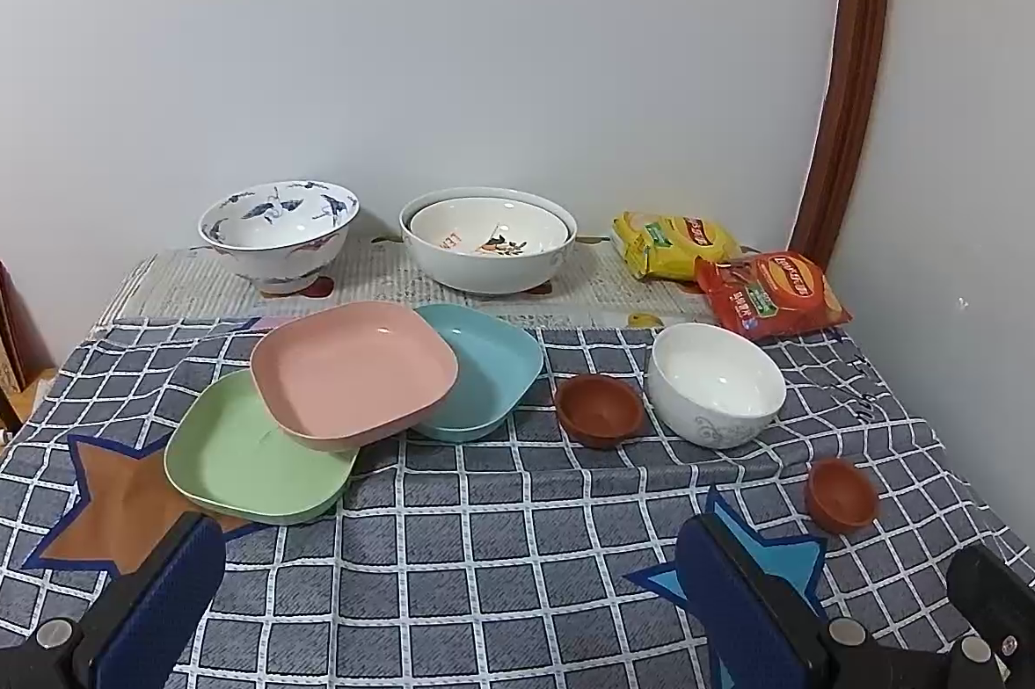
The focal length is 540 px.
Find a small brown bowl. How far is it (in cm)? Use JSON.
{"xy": [598, 409], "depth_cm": 42.6}
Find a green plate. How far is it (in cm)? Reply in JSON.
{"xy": [255, 452], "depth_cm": 39.2}
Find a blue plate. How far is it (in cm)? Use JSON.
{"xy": [492, 368], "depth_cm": 47.1}
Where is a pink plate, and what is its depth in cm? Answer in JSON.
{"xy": [356, 373], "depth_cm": 41.8}
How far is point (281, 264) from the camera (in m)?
0.515
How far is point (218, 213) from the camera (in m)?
0.569
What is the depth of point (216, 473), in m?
0.372
